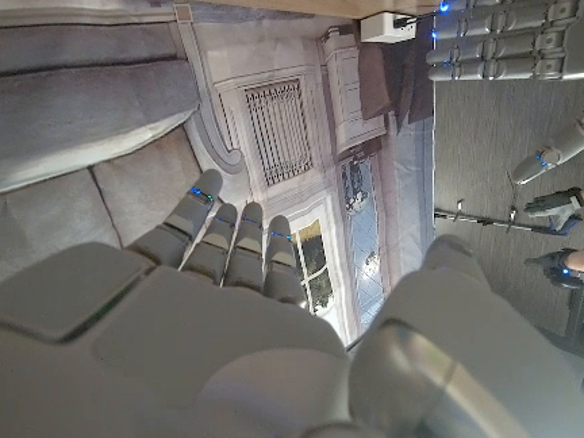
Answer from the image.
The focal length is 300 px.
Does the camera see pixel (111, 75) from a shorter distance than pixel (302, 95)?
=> Yes
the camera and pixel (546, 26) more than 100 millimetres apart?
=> Yes
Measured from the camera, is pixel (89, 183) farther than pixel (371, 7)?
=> No
